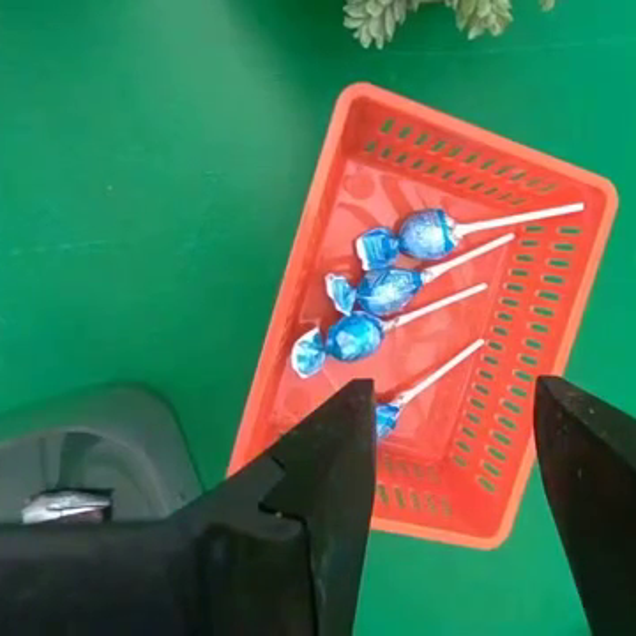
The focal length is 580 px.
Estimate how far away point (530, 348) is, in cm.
24.1
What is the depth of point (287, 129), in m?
0.24
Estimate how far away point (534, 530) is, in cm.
30.0
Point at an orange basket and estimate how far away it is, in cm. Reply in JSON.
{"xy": [408, 159], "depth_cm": 23.9}
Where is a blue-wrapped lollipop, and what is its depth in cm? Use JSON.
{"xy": [428, 237], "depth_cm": 24.4}
